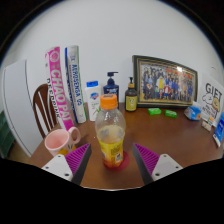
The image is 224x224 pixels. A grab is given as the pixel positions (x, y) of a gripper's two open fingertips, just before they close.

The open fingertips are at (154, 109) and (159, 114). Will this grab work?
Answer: Yes

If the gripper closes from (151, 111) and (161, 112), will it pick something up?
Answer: No

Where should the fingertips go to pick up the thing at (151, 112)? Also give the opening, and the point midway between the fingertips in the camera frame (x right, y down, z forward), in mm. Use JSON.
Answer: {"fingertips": [[147, 110], [154, 115]], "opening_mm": 76, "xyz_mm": [235, 8, 506]}

